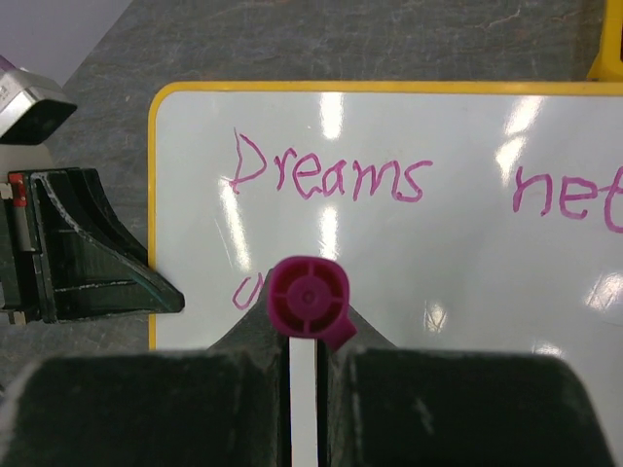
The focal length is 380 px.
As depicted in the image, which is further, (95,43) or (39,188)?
(95,43)

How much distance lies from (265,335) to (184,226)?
189 millimetres

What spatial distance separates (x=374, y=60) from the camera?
17.85 inches

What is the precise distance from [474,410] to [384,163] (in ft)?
0.589

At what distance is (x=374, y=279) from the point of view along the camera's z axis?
0.703 ft

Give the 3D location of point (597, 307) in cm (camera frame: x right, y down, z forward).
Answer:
(13.5, 3.5, 17.6)

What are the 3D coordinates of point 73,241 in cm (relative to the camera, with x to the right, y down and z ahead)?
(-15.7, 0.5, 25.1)

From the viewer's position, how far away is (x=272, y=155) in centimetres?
22.7

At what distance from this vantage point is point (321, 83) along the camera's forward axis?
0.209 meters

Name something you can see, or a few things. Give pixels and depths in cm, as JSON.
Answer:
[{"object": "board", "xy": [448, 264], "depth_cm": 19.8}, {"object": "magenta marker", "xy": [309, 303], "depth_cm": 6.8}]

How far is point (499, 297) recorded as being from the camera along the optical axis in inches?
7.51

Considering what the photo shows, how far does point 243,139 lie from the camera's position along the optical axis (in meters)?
0.232

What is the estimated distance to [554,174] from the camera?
0.176 meters

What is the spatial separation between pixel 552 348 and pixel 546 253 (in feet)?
0.155

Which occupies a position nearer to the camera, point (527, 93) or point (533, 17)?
point (527, 93)

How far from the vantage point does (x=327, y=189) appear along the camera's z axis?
0.217m

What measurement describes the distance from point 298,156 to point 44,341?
361 mm

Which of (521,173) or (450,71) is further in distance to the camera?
(450,71)
